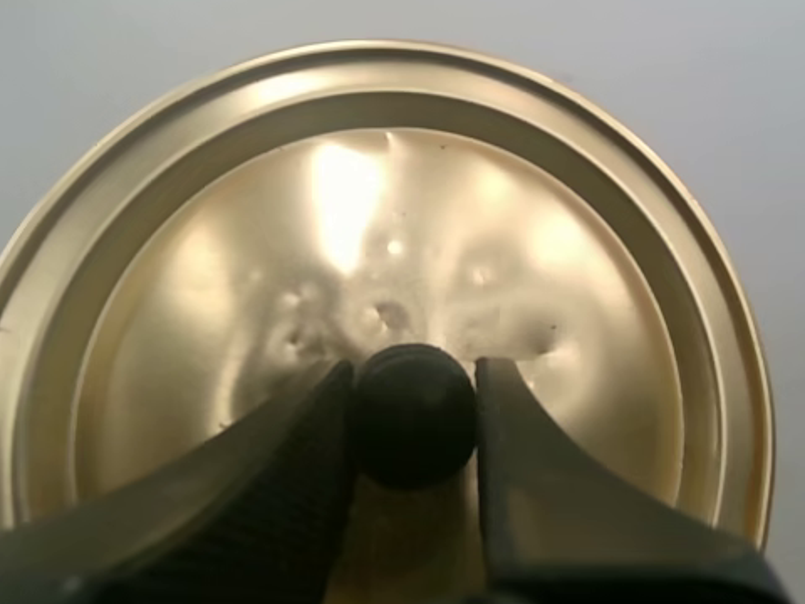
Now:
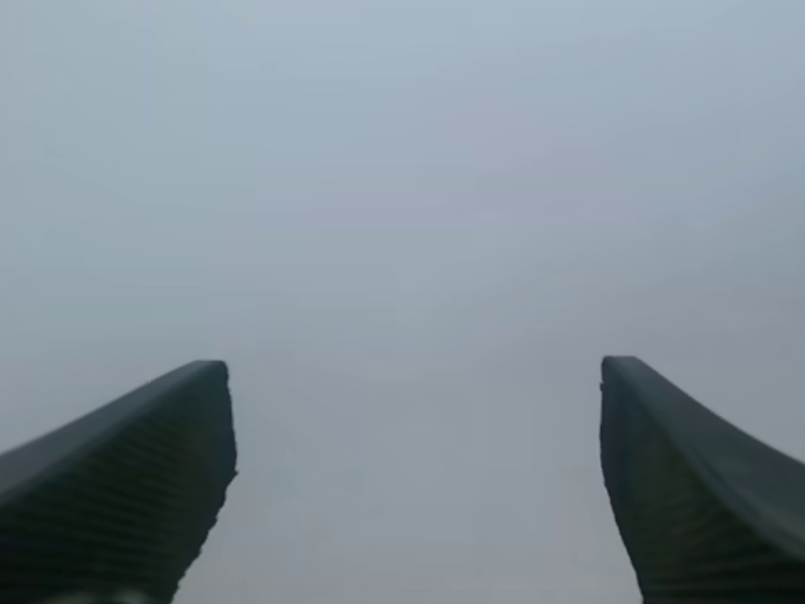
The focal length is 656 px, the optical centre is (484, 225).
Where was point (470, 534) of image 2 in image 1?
out of view
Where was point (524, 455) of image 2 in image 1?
out of view
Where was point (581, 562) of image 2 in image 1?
out of view
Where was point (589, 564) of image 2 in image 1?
out of view
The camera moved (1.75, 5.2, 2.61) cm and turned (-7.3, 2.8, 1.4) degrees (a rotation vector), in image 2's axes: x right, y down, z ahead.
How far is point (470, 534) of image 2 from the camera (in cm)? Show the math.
Match in image 1: out of view, so can't triangulate
Depth by eye ≈ 39.8 cm
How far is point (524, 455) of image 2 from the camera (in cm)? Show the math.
Match in image 1: out of view, so can't triangulate
Depth by eye ≈ 39.2 cm
